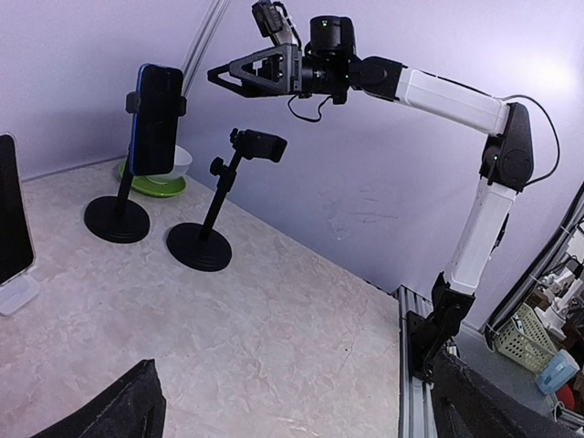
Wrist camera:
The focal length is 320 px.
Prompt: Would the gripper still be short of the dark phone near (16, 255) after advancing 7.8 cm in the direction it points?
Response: yes

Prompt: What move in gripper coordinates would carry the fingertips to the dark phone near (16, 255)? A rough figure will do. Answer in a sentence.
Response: It's 29 cm left, 6 cm down and 15 cm forward in the gripper's frame.

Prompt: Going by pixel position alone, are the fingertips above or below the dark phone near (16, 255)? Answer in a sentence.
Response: The fingertips appear below the dark phone near (16, 255) in the photo.

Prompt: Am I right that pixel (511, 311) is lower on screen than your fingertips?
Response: No.

